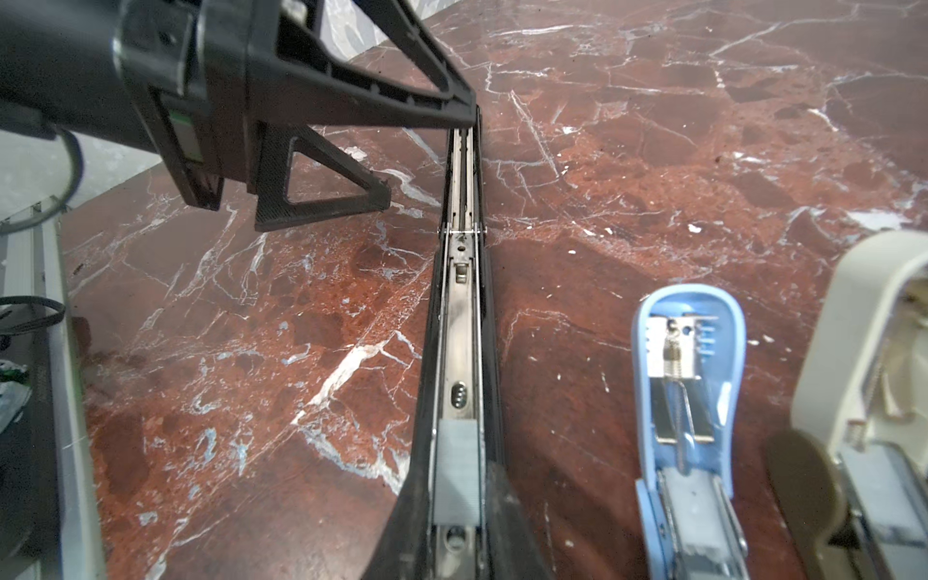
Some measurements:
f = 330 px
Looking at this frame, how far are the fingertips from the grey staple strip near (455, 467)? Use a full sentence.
The Euclidean distance from the gripper fingertips to the grey staple strip near (455, 467) is 1.7 centimetres.
